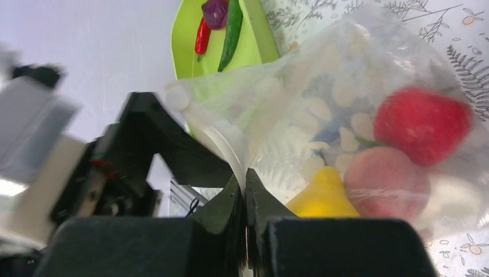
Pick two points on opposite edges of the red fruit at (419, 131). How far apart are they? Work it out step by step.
True span ≈ 7.4 cm
Endpoints: (410, 158), (434, 91)
Apparent span = √((434 - 410)² + (158 - 91)²) = 71 px
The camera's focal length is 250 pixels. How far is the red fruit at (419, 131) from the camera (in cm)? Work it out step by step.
Depth = focal length · true span / apparent span = 250 · 7.4 / 71 = 26.1 cm
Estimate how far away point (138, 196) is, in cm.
18.7
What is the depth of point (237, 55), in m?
0.550
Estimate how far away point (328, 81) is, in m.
0.357
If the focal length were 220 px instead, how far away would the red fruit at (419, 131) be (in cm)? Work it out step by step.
Depth = focal length · true span / apparent span = 220 · 7.4 / 71 = 22.9 cm
